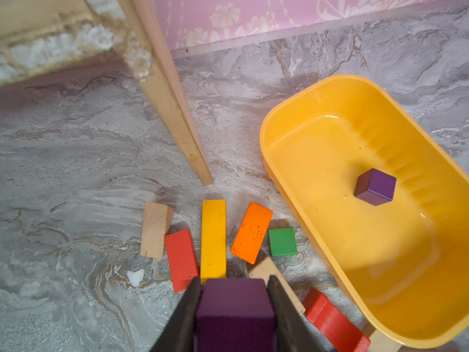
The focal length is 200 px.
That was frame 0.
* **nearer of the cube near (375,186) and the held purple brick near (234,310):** held purple brick
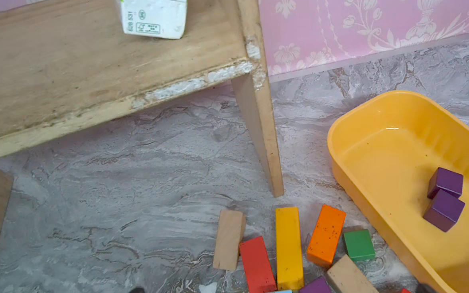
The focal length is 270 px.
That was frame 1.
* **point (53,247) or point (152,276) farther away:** point (53,247)
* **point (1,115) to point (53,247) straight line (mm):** 248
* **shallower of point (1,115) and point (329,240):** point (1,115)
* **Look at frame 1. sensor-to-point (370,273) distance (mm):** 284
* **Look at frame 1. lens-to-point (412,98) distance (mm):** 333
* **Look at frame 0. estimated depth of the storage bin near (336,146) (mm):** 277
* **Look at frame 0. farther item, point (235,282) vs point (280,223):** point (280,223)
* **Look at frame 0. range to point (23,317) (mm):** 235
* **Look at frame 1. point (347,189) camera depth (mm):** 327
